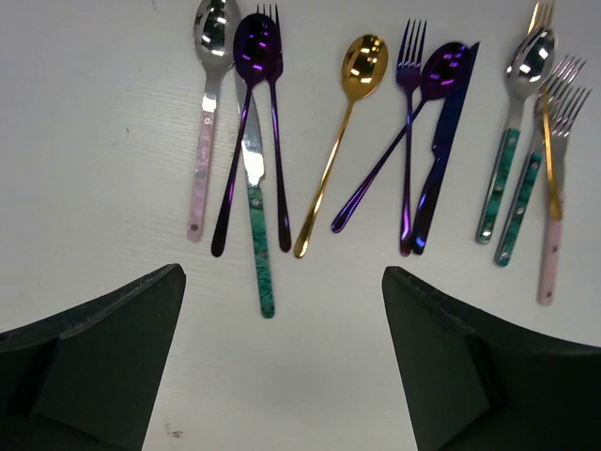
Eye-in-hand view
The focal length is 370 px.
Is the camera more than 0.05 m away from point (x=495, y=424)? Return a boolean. true
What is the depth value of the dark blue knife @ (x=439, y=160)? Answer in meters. Around 0.347 m.
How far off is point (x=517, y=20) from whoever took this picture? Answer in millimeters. I'd say 360 mm.
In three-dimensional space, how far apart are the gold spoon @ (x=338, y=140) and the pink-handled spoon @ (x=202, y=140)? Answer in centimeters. approx 12.1 cm
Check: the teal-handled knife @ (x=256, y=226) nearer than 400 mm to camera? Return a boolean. true
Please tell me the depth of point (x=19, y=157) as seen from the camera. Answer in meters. The depth is 0.302 m.
